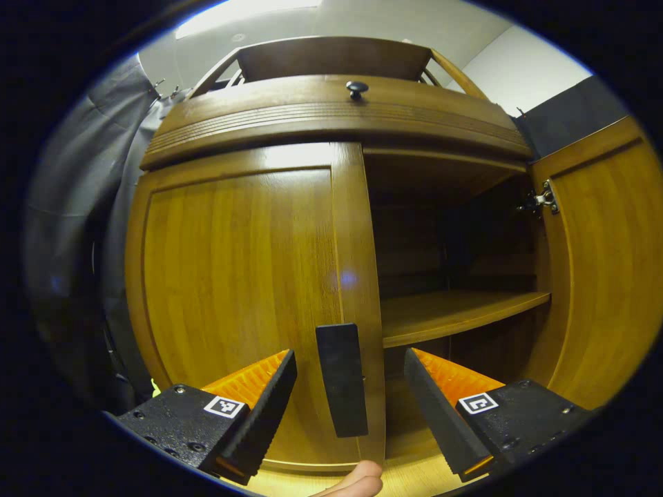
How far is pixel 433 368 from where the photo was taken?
0.337 ft

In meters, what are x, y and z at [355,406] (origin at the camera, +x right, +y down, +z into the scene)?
(0.014, 0.128, 0.119)

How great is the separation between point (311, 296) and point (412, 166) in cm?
20.7

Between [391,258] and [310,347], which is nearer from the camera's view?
[310,347]

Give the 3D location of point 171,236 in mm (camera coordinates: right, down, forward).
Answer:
(-155, -14, 173)

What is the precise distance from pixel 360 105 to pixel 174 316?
0.31 metres

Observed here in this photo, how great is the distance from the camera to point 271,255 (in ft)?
0.56

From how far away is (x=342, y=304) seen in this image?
165mm

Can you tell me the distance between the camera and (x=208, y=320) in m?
0.16

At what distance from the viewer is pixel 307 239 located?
0.17 meters

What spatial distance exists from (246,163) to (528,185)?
1.229ft

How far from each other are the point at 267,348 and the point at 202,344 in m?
0.07

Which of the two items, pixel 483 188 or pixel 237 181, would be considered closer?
pixel 237 181

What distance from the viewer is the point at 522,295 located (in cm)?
22.6

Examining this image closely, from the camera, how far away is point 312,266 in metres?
0.17

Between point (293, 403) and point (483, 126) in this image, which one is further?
point (483, 126)

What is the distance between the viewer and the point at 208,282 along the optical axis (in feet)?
0.55
